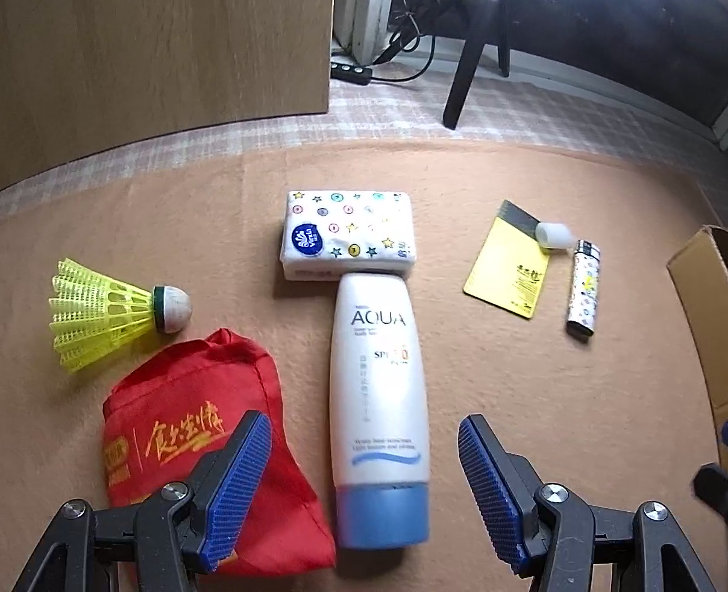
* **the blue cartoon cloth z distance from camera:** Not in the image.
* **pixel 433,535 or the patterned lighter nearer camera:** Pixel 433,535.
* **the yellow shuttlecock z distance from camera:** 18.8 cm.
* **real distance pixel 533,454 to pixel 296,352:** 17.1 cm.
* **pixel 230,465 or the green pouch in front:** Not visible.
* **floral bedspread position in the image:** Not visible.
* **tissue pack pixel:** 348,236
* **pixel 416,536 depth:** 16.1 cm.
